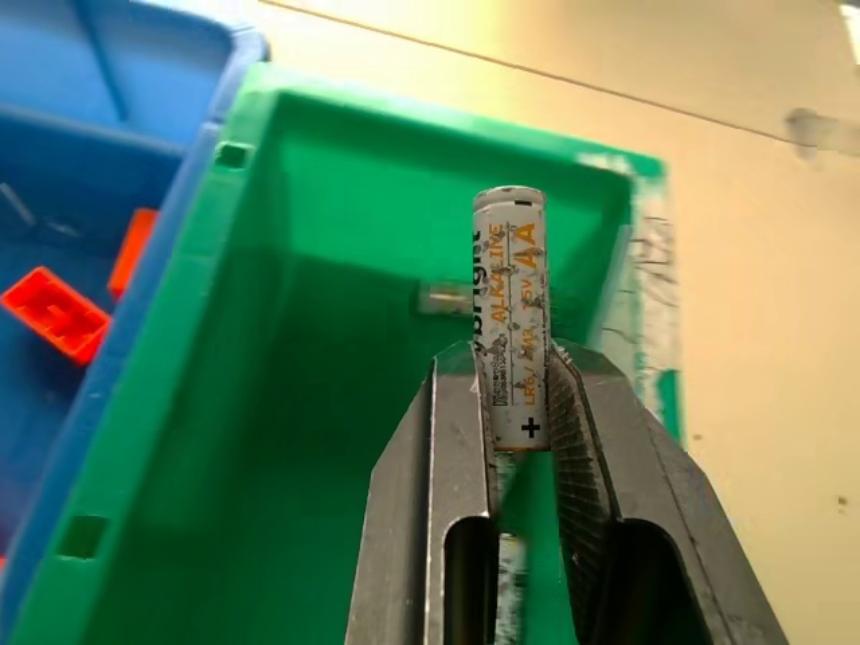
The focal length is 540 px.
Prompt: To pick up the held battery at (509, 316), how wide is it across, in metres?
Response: 0.013

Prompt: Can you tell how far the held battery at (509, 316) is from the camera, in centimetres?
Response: 9.3

